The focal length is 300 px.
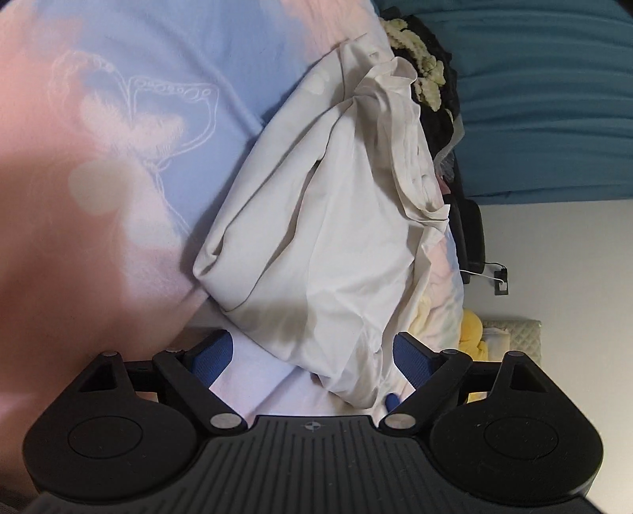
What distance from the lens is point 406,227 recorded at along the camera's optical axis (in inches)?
12.24

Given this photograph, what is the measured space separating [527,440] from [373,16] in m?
0.595

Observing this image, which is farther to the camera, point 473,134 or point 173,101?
point 473,134

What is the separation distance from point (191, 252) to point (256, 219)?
3.8 cm

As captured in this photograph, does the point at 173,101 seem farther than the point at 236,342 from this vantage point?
No

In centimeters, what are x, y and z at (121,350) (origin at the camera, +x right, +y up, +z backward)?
(-7.4, -3.3, -9.5)

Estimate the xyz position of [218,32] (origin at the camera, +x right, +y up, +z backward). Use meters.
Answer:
(-0.057, 0.142, -0.133)

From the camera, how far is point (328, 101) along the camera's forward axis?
0.217 m

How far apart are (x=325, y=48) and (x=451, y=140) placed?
3.905 feet

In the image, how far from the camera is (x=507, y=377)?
0.068 m

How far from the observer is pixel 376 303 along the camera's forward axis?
0.914 ft

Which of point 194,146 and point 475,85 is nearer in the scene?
point 194,146

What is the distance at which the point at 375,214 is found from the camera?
257 millimetres

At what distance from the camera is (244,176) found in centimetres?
14.8

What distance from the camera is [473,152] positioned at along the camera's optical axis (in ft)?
5.220

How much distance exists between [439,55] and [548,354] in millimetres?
1617

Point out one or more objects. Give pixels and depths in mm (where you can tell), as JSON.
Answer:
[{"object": "crumpled white cotton shirt", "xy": [336, 222], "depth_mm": 218}, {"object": "pastel tie-dye bedspread", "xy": [118, 99]}]

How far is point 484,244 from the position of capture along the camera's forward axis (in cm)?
165.6
